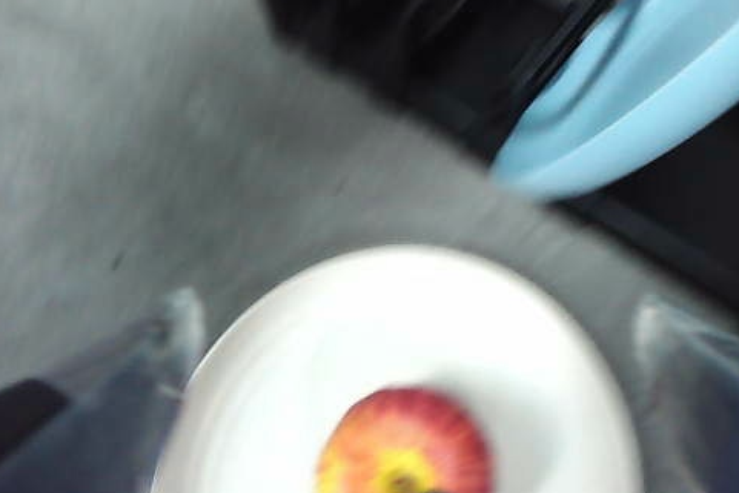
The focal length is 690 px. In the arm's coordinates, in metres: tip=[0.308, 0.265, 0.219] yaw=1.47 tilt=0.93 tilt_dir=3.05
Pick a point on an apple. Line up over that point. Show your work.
Apple: pixel (403, 469)
Where the gripper would land: (421, 454)
Offset right in the image ≈ -0.007 m
Offset up in the image ≈ -0.004 m
Image right, in the arm's axes = (cos(yaw), sin(yaw)) = (cos(1.47), sin(1.47)) = (0.101, 0.995)
Image up, in the arm's axes = (-sin(yaw), cos(yaw)) = (-0.995, 0.101)
Move = offset right · image right + offset up · image up = -0.007 · (0.101, 0.995) + (-0.004) · (-0.995, 0.101) = (0.003, -0.007) m
New position = tip + move = (0.308, 0.265) + (0.003, -0.007) = (0.311, 0.258) m
Length of the move = √(0.003² + (-0.007)²) = 0.008 m
Lined up already (within 0.02 m)? 0.008 < 0.02, so yes
